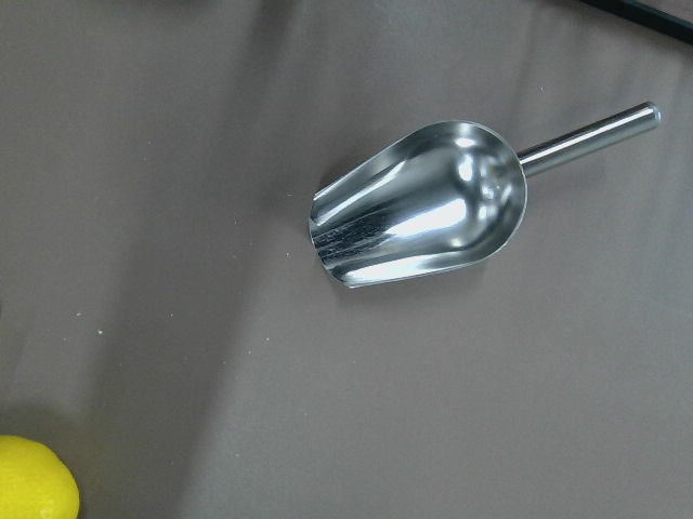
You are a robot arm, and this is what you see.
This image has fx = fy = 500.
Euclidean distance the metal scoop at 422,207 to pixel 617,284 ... 161 mm
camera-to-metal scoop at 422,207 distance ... 346 mm
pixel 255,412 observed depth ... 358 mm
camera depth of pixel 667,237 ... 374 mm
